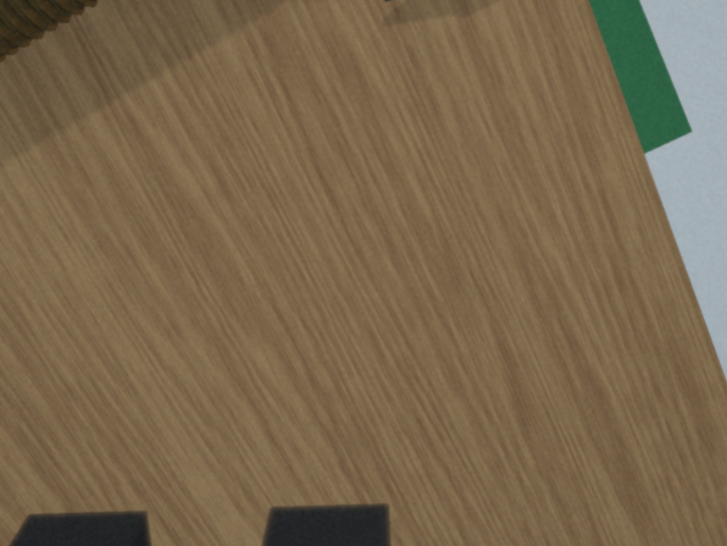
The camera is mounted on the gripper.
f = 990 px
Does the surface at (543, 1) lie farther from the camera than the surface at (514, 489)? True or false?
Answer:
False
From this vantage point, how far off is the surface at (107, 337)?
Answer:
About 26 centimeters
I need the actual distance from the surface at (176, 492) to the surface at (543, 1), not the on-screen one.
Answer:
About 17 centimeters
